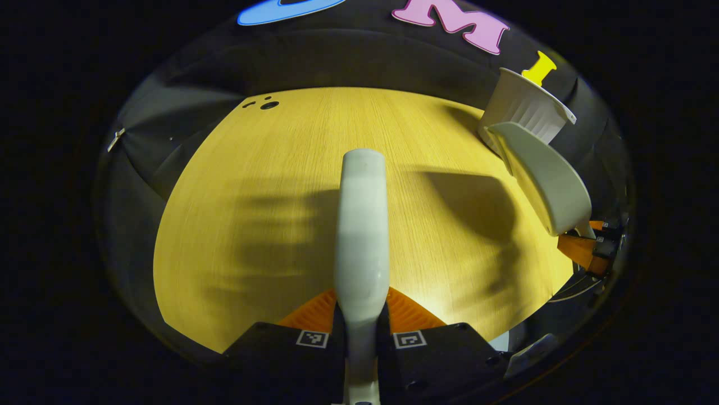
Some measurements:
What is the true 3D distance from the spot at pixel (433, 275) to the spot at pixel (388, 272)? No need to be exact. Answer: 0.11 metres
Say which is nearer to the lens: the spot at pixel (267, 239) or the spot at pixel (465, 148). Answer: the spot at pixel (267, 239)
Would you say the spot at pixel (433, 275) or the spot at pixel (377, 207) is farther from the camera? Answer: the spot at pixel (433, 275)
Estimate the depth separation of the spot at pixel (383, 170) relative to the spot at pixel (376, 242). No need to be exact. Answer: 0.03 metres
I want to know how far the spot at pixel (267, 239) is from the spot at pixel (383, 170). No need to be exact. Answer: 0.16 metres
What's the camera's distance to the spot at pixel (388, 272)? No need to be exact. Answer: 0.11 metres
